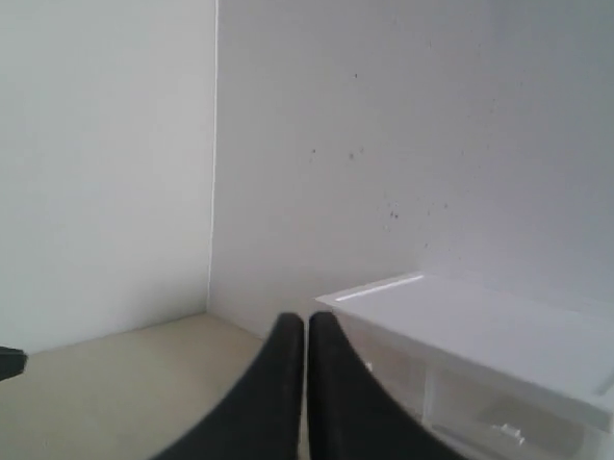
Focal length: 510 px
Operator: From this vantage point, how far off is the point at (487, 283)? In centimeters, please. Number only.
Robot: 76.2
Operator: Distance of the point at (390, 432) from the lens? In centimeters, please. Number only.
Robot: 7.2
Operator: Any idea how far the point at (295, 175) is from the point at (390, 432)? In centimeters, please. Number only.
Robot: 94.1
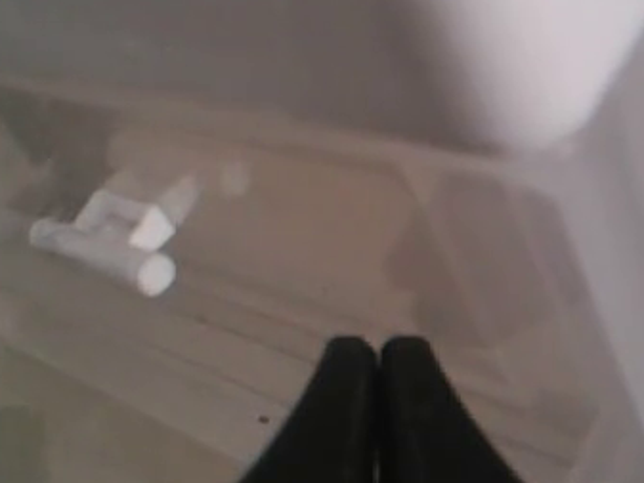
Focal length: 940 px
Operator: From this vantage point, how far off is the point at (614, 157)? In centimeters, please. Number only.
Robot: 8.4
Operator: Distance of the point at (579, 197) from the lens? In centimeters, please. Number only.
Robot: 8.6
Operator: Any idea how far the point at (637, 105) is from the point at (138, 405)? In centimeters, please. Number only.
Robot: 32.1
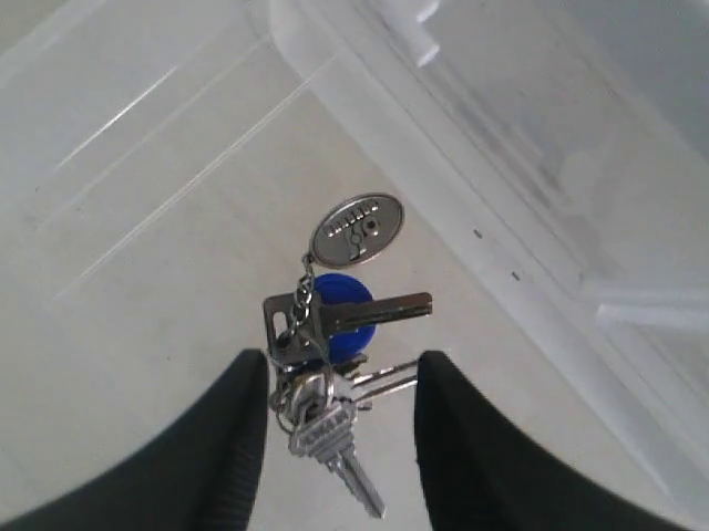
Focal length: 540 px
Operator: From this vantage point, how far off is the point at (283, 365)? In centimeters, please. Number only.
Robot: 19.7
Operator: Distance of the point at (511, 271) from the lens? In centimeters, please. Number only.
Robot: 29.3
Operator: Any idea how far the point at (511, 271) is from the point at (433, 345)? In centimeters, please. Number only.
Robot: 5.8
